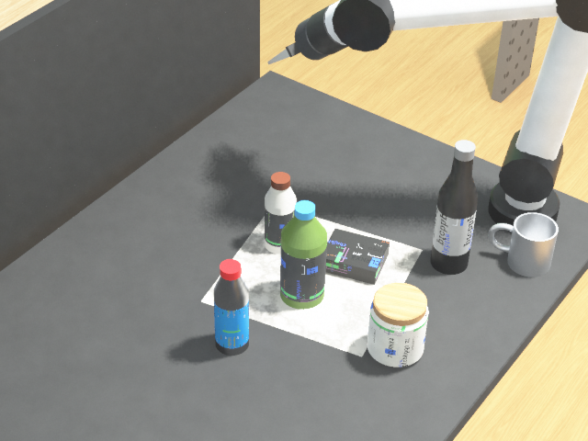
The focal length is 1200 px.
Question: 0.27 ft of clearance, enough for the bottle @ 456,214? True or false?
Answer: true

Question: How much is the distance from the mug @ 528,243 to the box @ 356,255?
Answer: My estimate is 0.9 ft.

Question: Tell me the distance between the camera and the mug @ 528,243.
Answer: I'd estimate 6.1 ft.

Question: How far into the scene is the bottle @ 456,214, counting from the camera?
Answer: It's about 6.0 ft away.

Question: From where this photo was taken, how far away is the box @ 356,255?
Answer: That's 6.2 ft.

